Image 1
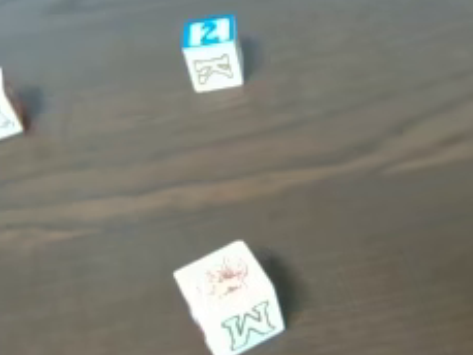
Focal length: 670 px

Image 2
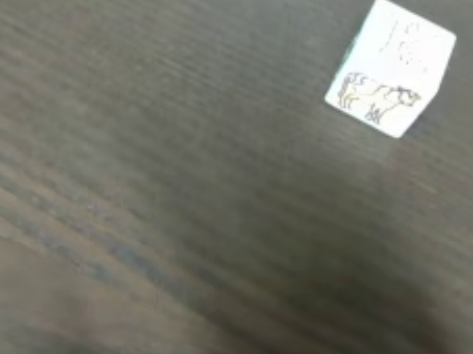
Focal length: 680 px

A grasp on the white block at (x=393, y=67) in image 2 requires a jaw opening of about 31 millimeters.
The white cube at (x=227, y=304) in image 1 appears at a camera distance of 250 millimeters.
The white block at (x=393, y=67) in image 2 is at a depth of 217 millimeters.
